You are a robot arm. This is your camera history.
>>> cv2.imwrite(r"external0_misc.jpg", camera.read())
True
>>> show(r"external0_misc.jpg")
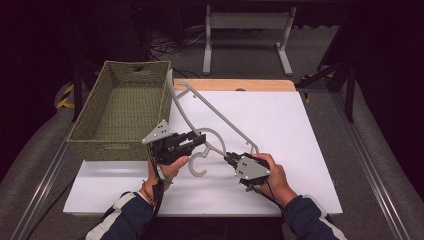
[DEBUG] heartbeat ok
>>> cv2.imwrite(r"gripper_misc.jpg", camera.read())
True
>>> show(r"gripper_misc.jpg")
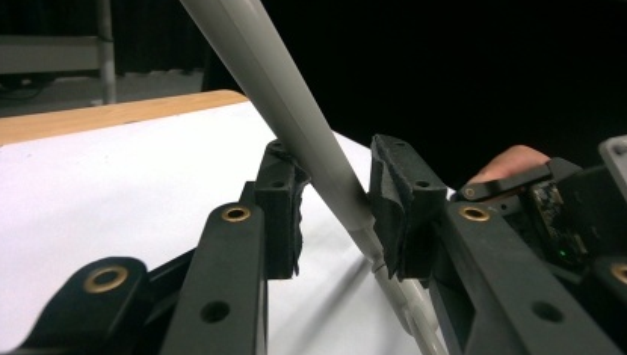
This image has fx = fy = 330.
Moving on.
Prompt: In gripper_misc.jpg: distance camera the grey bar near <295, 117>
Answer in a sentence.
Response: The depth is 9.6 centimeters.

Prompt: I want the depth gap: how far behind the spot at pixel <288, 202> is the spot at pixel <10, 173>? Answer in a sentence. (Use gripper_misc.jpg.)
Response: Depth difference is 20.7 centimeters.

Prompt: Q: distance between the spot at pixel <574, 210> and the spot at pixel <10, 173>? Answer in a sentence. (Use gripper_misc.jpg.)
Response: I get 43.1 centimeters.

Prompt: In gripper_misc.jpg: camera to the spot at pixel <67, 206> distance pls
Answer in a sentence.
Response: The spot at pixel <67, 206> sits about 27.7 centimeters away.

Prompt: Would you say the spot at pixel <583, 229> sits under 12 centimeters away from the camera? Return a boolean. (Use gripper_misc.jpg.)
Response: false

